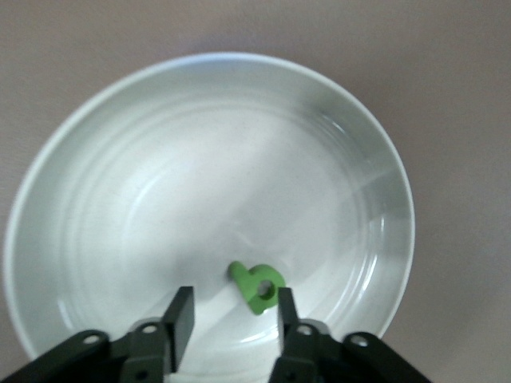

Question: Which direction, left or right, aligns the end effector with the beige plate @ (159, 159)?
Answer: left

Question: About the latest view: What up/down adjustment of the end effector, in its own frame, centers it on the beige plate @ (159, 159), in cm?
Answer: 7.7 cm up

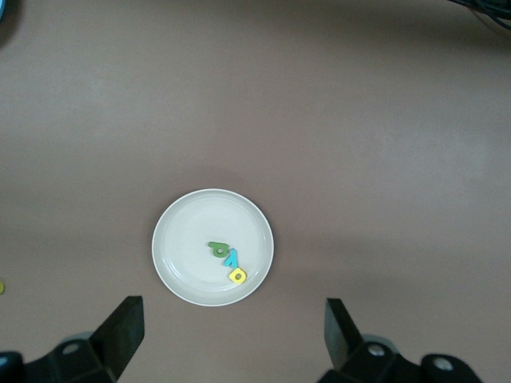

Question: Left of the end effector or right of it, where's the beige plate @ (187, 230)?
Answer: left

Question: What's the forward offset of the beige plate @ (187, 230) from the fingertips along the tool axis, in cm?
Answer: 35.0 cm

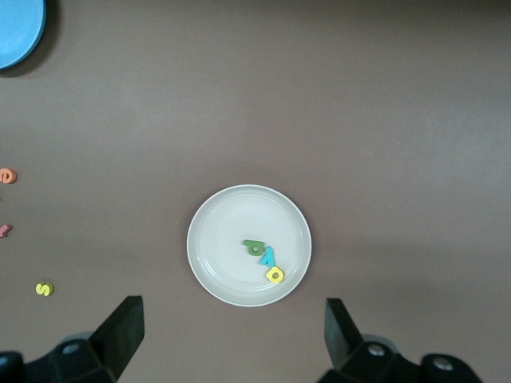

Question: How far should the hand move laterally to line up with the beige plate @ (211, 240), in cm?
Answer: 6.1 cm to the left

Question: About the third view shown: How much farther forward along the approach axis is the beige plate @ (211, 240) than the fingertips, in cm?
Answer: 34.0 cm

